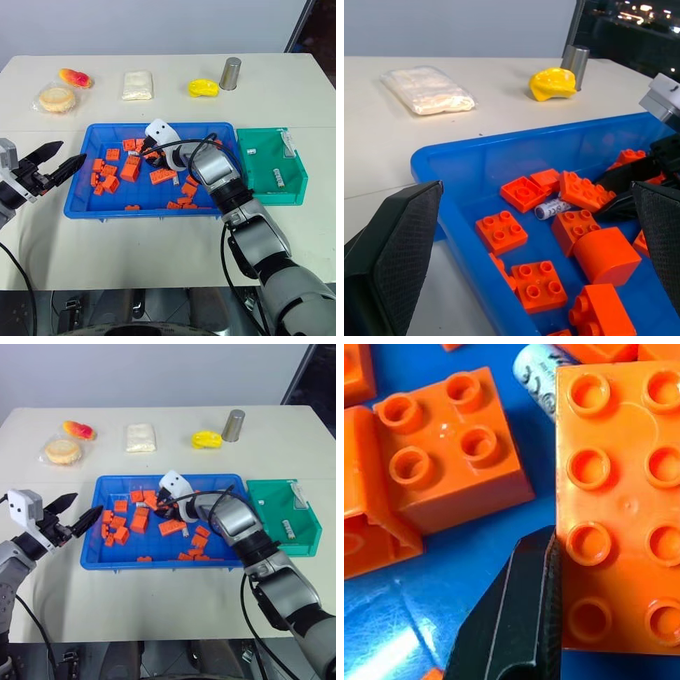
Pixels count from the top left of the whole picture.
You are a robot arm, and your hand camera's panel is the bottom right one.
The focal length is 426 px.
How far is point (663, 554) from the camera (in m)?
0.086
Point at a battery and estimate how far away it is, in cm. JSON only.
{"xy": [537, 373], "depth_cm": 12.1}
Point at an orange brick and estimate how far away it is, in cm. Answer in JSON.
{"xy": [629, 521], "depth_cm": 8.8}
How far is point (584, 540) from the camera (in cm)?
8.8
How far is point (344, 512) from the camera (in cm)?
8.5
